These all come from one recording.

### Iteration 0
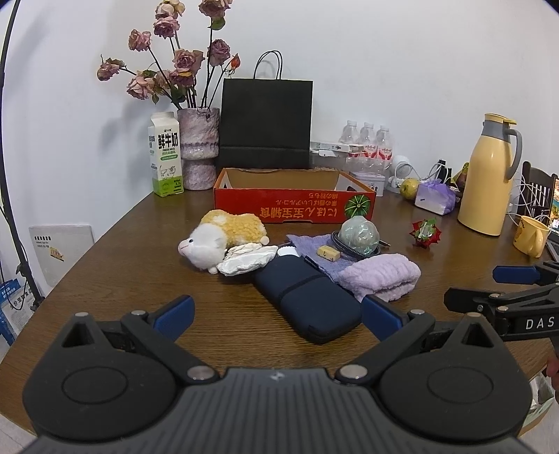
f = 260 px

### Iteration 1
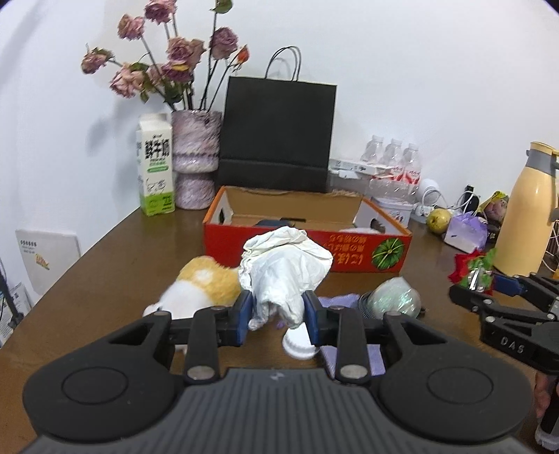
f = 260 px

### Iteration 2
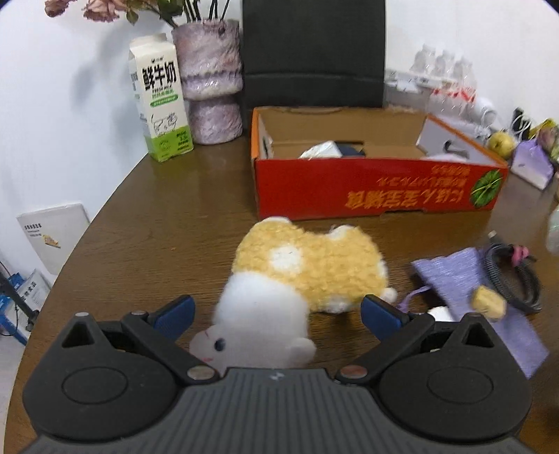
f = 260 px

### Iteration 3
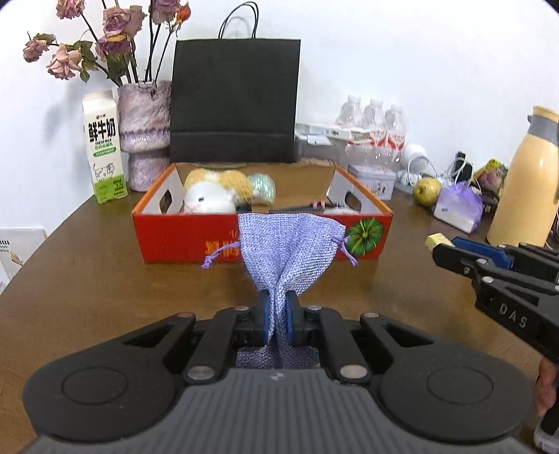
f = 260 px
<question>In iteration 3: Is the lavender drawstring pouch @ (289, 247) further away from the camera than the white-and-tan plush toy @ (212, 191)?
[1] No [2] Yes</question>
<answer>[1] No</answer>
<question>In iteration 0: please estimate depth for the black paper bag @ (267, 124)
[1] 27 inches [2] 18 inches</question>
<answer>[1] 27 inches</answer>
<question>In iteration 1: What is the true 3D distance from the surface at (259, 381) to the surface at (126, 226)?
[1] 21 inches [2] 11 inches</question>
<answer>[1] 21 inches</answer>
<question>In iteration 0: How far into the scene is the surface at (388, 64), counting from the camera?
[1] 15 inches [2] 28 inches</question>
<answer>[2] 28 inches</answer>
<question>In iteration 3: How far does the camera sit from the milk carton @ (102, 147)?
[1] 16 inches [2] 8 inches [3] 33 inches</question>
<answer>[1] 16 inches</answer>
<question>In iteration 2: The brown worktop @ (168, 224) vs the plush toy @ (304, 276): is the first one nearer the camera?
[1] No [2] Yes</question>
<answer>[1] No</answer>
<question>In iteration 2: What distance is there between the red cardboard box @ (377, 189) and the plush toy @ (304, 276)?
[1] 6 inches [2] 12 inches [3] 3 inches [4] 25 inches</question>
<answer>[1] 6 inches</answer>
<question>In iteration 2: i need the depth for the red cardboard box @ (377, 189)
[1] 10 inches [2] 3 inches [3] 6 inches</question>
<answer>[1] 10 inches</answer>
